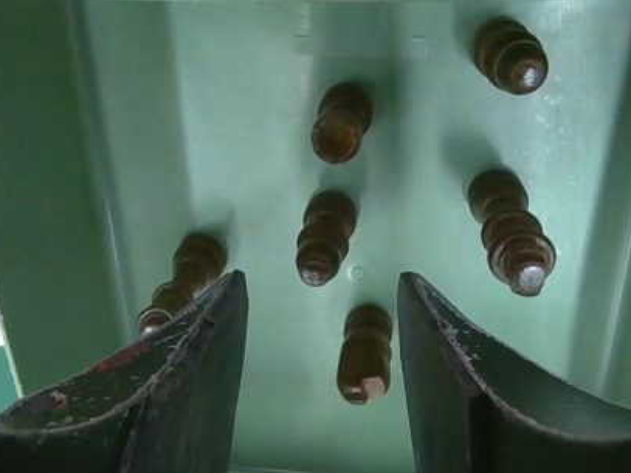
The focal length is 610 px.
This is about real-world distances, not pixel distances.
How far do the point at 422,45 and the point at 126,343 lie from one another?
152 millimetres

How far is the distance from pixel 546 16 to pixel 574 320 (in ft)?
0.333

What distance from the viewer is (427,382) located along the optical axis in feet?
0.345

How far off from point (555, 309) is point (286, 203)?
3.85 inches

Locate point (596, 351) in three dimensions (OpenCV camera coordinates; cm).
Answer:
(9.7, 3.9, 20.7)

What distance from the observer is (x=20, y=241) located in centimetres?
16.9

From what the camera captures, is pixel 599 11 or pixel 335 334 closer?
pixel 599 11

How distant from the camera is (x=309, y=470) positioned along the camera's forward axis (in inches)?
9.83

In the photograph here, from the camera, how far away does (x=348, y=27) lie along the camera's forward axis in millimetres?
174

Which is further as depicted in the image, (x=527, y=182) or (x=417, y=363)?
(x=527, y=182)

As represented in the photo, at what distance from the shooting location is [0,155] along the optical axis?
15.8 centimetres

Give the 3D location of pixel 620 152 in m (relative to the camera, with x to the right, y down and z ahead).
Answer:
(0.092, -0.025, 0.178)

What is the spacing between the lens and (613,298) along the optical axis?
197 mm

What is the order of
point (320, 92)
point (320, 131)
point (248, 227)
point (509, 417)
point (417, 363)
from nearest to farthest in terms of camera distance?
point (509, 417), point (417, 363), point (320, 131), point (320, 92), point (248, 227)

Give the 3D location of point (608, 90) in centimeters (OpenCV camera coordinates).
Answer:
(8.5, -4.2, 17.1)

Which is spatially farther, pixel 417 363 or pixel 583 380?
pixel 583 380

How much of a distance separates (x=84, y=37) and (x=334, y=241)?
0.099 m

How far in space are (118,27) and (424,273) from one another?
0.410 feet

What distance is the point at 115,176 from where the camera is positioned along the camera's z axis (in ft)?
0.673

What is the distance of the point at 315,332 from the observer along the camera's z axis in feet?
0.728

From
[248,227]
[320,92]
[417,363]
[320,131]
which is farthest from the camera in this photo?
[248,227]

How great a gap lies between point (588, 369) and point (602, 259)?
43 mm

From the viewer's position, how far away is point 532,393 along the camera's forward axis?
0.257 ft
